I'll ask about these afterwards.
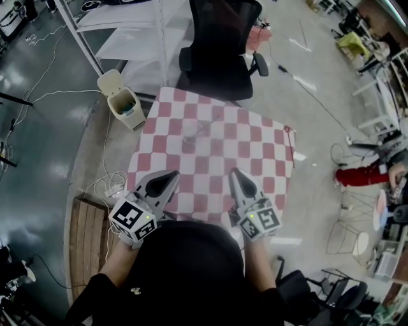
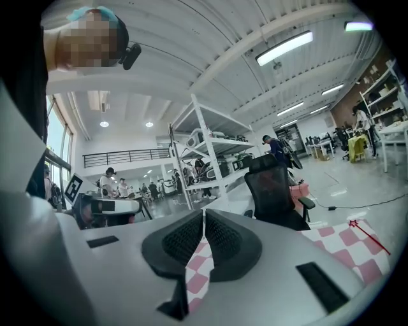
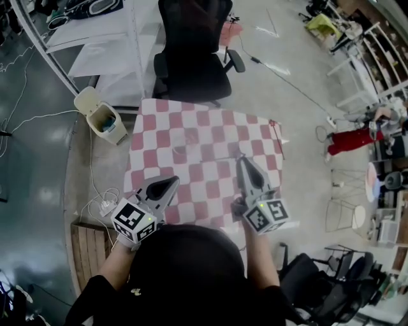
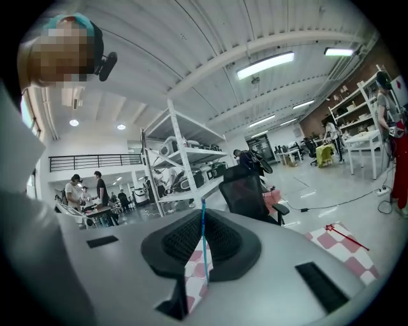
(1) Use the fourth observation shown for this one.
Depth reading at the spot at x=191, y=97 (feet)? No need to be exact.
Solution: 7 ft
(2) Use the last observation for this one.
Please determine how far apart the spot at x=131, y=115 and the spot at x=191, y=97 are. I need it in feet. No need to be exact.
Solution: 14 ft
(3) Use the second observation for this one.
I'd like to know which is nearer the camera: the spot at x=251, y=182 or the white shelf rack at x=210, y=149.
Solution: The white shelf rack at x=210, y=149
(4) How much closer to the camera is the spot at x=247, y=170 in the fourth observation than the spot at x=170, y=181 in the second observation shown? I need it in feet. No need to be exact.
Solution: 16 ft
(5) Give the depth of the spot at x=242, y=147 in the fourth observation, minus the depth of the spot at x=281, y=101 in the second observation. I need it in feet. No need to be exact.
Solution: 8 ft
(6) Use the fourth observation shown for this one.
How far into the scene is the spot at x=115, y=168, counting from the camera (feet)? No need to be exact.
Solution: 14 ft
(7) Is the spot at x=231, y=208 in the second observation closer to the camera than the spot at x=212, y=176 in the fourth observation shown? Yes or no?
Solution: Yes
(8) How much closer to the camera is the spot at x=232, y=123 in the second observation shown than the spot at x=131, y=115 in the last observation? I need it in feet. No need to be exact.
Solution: 8 ft
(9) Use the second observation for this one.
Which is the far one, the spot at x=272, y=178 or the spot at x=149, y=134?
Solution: The spot at x=149, y=134
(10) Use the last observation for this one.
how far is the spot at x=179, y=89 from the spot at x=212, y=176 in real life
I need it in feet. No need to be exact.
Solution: 6 ft
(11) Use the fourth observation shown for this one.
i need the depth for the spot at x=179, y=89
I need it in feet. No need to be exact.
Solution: 5 ft
